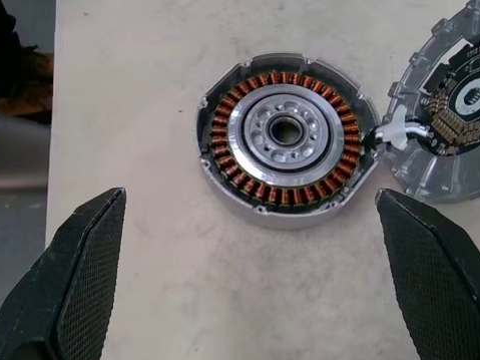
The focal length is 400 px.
### Would it be false to say the lid near (461, 103) is to the right of the copper-coiled motor housing near (284, 123) from the camera's view?
no

### As a shutter curtain closes across the frame starting from the right, which is hidden last, the lid near (461, 103) or the copper-coiled motor housing near (284, 123)?
the copper-coiled motor housing

